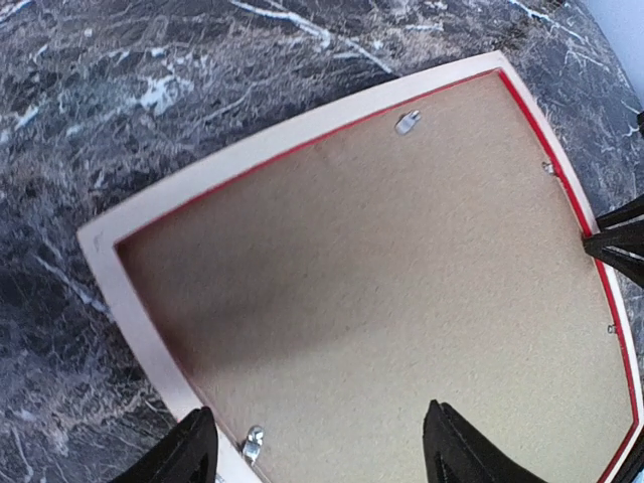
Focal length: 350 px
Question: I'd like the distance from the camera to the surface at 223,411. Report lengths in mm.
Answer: 160

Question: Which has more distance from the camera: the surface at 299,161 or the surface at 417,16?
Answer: surface at 417,16

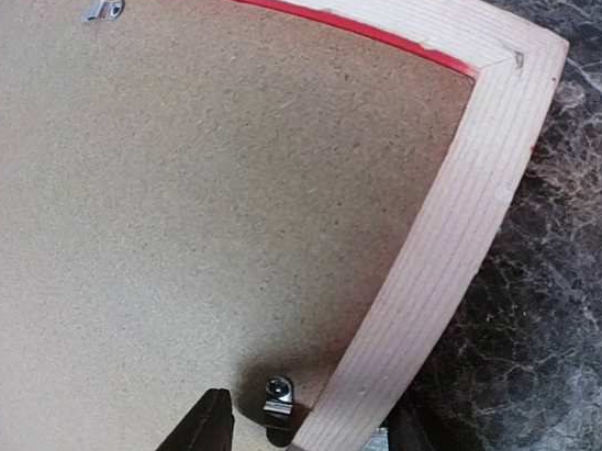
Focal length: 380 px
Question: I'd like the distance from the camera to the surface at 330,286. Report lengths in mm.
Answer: 92

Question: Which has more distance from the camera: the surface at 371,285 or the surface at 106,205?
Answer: surface at 106,205

